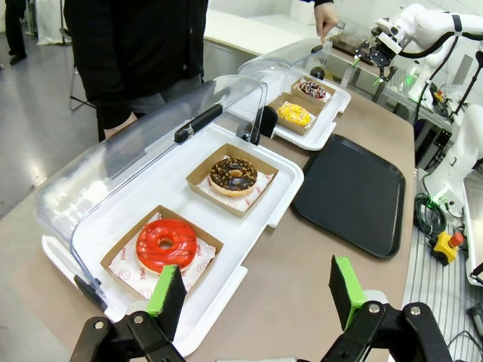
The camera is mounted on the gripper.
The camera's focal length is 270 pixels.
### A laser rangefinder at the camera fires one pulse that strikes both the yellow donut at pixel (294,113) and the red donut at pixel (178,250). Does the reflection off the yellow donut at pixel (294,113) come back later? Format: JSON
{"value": "yes"}

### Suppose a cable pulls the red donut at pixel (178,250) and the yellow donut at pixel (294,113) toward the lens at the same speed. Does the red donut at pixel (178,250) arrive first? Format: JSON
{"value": "yes"}

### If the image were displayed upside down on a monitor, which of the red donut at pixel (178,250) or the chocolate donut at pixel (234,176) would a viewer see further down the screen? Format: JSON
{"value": "the chocolate donut"}

